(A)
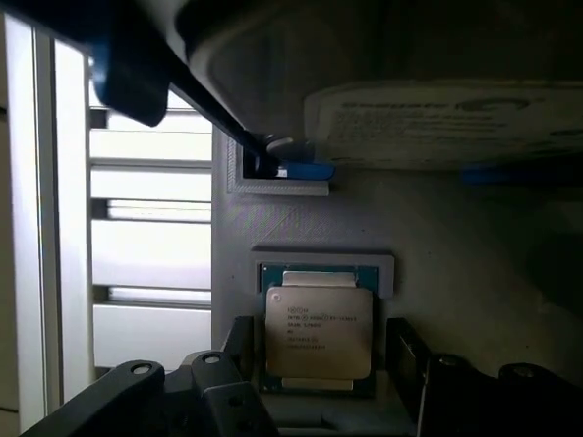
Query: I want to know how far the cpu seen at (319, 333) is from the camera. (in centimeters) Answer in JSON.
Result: {"answer_cm": 14.8}
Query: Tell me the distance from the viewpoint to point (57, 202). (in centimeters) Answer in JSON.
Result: {"answer_cm": 17.3}
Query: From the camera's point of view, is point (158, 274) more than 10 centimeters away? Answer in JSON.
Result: {"answer": true}
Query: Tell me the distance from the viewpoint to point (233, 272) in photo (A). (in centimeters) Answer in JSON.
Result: {"answer_cm": 16.2}
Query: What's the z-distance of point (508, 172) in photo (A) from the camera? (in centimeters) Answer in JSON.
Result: {"answer_cm": 13.7}
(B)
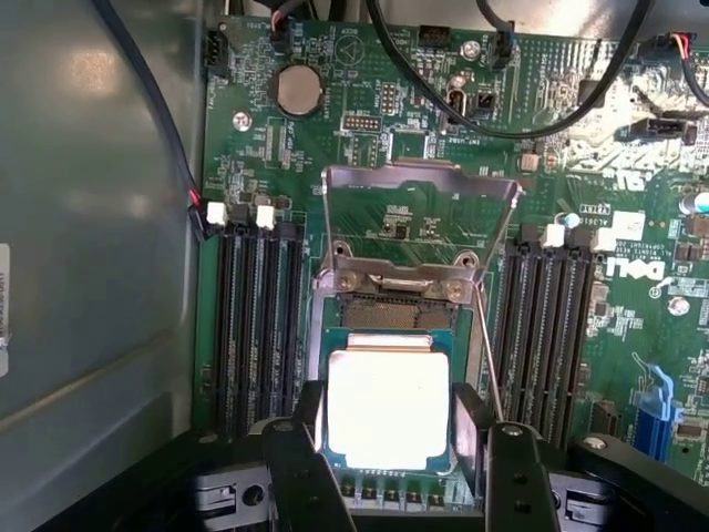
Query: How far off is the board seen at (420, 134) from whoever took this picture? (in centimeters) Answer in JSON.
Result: {"answer_cm": 18.8}
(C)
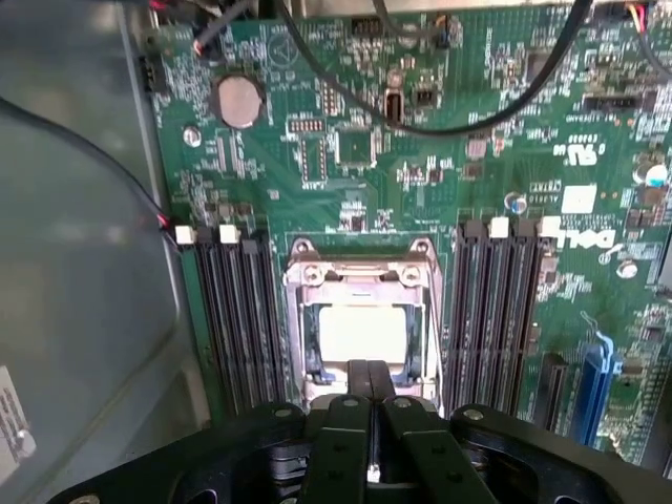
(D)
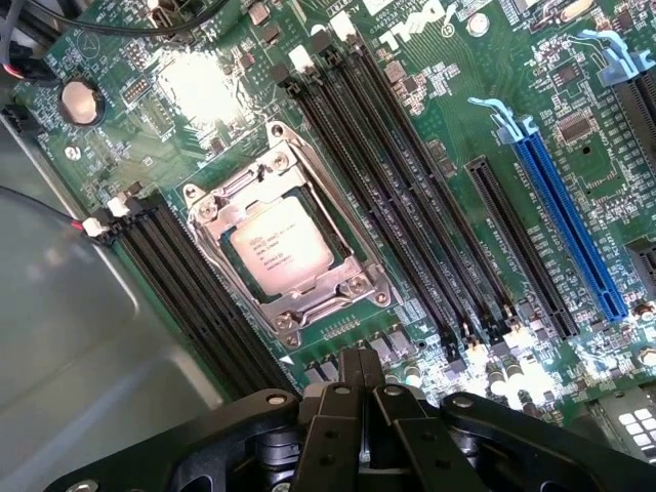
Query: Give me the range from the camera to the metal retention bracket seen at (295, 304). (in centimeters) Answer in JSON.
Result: {"answer_cm": 20.7}
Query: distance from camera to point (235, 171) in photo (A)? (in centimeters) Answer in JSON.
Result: {"answer_cm": 12.0}
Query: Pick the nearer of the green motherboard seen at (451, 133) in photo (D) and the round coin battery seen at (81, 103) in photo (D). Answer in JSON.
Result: {"answer": "green motherboard"}
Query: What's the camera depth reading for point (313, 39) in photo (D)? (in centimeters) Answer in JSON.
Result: {"answer_cm": 15.6}
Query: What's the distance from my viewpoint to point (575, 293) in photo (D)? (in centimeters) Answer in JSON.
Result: {"answer_cm": 18.3}
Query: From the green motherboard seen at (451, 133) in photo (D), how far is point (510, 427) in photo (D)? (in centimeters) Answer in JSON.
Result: {"answer_cm": 12.3}
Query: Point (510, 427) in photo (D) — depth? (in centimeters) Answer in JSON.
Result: {"answer_cm": 9.1}
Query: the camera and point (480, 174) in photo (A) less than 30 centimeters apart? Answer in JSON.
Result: {"answer": true}
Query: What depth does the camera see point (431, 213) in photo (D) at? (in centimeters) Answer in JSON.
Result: {"answer_cm": 18.0}
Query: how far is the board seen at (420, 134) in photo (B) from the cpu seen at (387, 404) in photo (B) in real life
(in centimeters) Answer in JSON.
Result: {"answer_cm": 11.4}
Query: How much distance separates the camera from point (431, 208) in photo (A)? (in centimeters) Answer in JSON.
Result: {"answer_cm": 15.7}
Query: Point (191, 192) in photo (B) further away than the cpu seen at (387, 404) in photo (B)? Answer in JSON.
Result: {"answer": true}
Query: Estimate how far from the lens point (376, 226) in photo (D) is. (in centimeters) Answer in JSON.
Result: {"answer_cm": 18.7}
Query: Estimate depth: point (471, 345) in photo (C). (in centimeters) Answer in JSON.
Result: {"answer_cm": 20.7}
